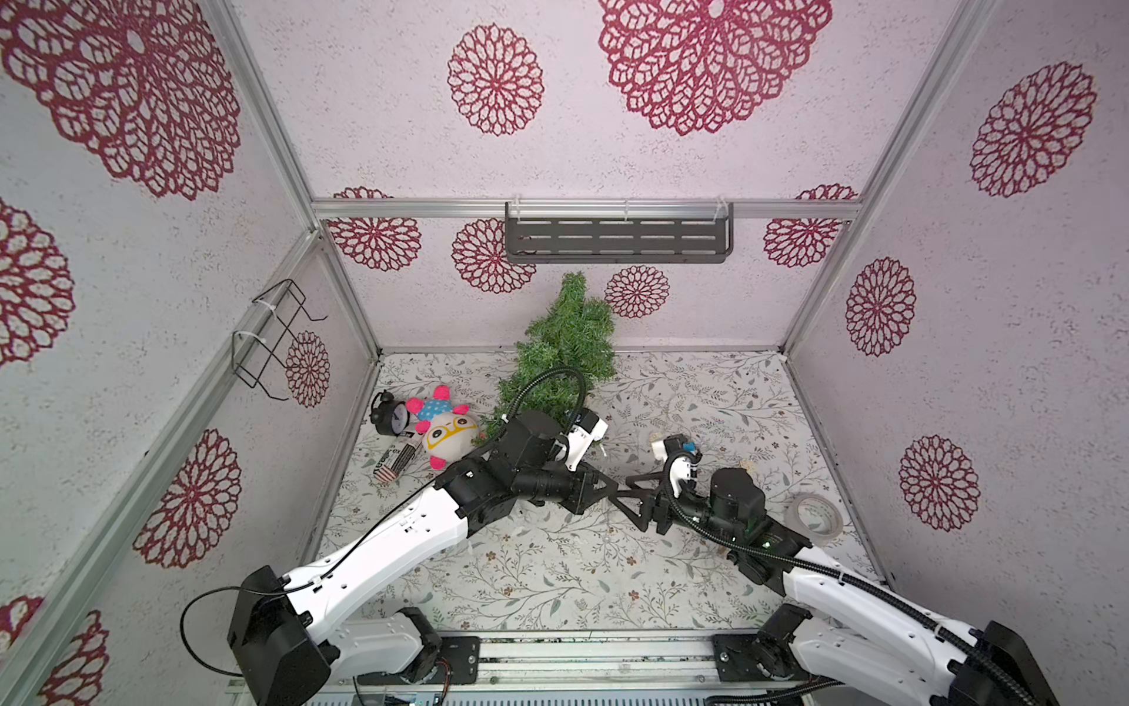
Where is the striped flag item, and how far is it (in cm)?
(390, 464), 96.6 cm
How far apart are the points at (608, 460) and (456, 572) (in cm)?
40.2
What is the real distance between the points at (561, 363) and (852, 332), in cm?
69.5
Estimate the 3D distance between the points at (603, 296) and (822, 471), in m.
0.68
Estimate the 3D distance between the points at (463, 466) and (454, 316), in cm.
72.9
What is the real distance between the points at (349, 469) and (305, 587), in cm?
63.2
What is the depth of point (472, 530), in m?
0.53
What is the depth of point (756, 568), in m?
0.60
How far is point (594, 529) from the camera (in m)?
0.91
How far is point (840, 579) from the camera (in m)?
0.53
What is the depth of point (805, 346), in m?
1.23
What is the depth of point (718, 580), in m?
0.84
